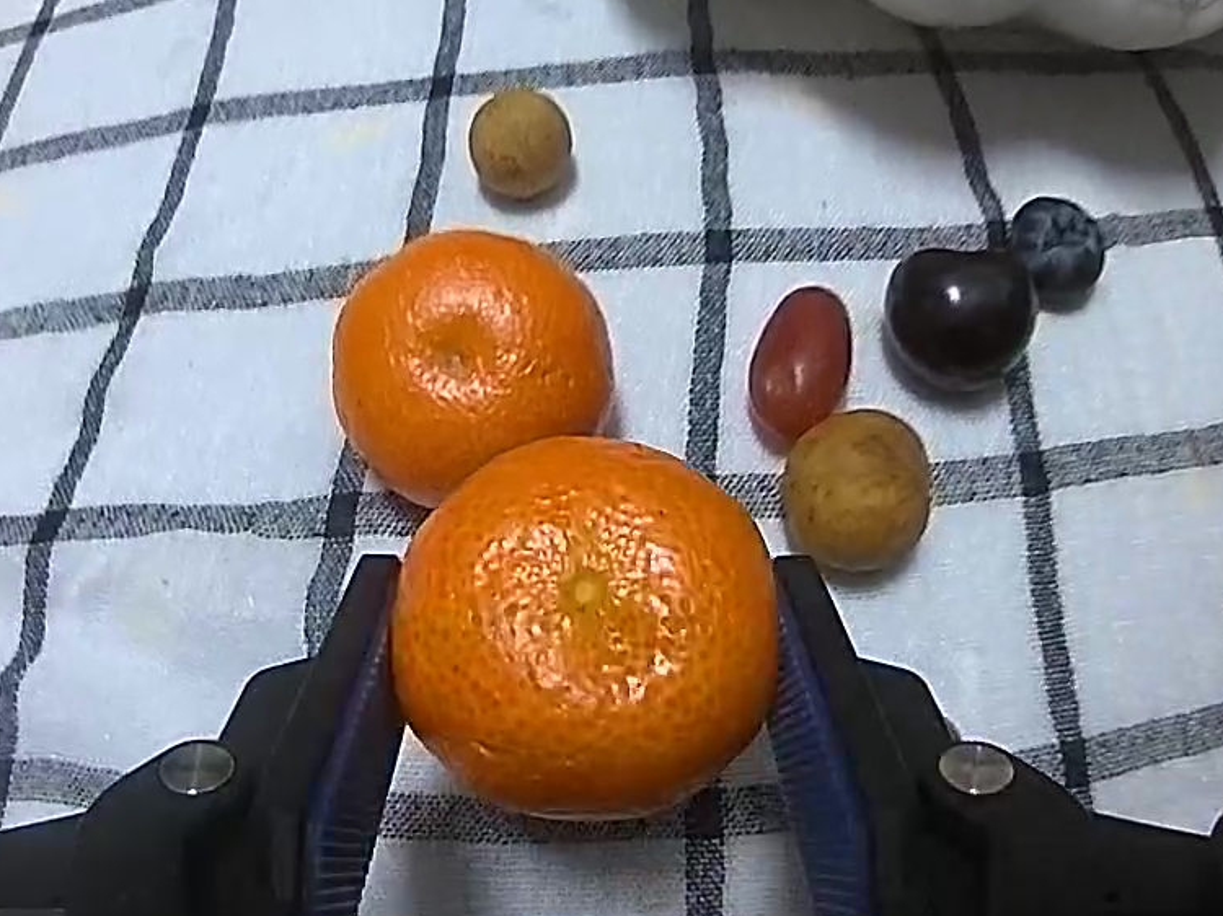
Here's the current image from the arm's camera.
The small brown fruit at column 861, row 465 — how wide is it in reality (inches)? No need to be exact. 1 in
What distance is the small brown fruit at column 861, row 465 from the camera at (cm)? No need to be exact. 15 cm
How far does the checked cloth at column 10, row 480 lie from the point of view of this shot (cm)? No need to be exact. 18 cm
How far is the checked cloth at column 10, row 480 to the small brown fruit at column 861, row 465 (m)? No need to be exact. 0.16 m
